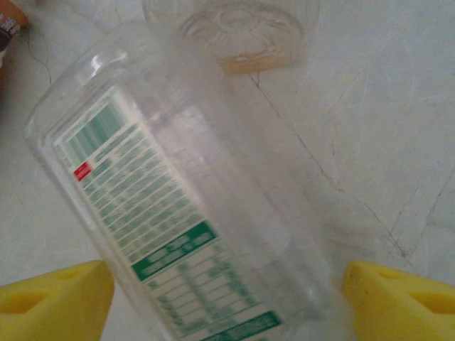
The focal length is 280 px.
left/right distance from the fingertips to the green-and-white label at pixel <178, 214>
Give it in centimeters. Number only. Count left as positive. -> 1.2
